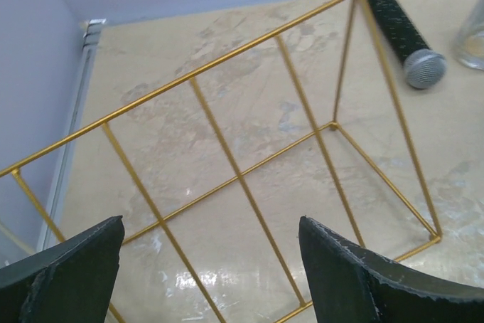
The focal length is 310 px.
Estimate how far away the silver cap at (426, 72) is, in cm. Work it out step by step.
Real size ≈ 5.5 cm
Edge pixels: (420, 49), (430, 87)
Size in pixels = √((430 - 420)² + (87 - 49)²) = 39 px
Distance from the camera = focal length · real size / size in pixels = 310 · 5.5 / 39 = 43.7 cm
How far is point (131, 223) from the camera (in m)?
0.431
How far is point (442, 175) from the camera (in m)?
0.394
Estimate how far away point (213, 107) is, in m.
0.495
